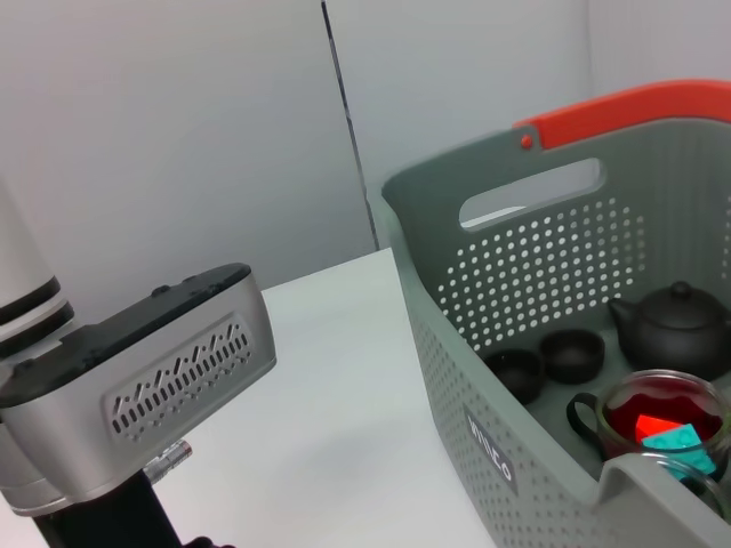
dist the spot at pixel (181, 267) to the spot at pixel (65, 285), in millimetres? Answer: Around 130 millimetres.
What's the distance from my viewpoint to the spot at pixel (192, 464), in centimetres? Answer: Estimated at 53.2 centimetres.
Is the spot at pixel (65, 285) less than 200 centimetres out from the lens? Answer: yes
